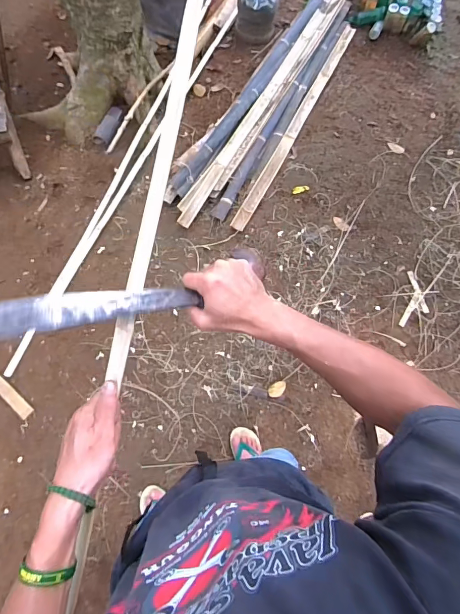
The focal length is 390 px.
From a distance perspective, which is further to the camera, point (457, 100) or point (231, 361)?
point (457, 100)

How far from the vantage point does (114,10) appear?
5.593ft

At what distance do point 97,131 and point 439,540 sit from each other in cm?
223.1

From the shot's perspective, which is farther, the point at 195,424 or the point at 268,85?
the point at 268,85

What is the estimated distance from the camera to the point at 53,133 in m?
2.087

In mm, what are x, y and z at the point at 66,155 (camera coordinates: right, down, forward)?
(-881, -822, 2025)

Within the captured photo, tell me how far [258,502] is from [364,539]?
192 millimetres

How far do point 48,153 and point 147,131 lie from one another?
0.558 m

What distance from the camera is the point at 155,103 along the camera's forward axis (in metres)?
1.980

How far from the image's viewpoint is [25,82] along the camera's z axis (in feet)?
7.230

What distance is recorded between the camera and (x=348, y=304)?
5.559 ft

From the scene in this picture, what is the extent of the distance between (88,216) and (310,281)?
108.9 centimetres

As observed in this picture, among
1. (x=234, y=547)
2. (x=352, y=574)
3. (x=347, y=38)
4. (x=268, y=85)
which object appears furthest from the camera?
(x=347, y=38)

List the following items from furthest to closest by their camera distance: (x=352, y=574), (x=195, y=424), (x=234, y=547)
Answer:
(x=195, y=424)
(x=234, y=547)
(x=352, y=574)

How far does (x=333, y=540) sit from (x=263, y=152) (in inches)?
74.89

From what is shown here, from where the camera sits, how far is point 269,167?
6.270 feet

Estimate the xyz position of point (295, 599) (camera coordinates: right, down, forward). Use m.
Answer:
(0.041, 0.180, 0.258)

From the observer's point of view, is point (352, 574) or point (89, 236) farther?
point (89, 236)

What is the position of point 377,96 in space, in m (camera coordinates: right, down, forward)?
(0.868, -1.239, 2.160)

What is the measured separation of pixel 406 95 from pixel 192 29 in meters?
2.240

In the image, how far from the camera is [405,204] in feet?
6.196

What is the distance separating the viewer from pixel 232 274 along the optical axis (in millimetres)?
484

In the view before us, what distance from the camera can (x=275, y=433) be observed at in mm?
1502
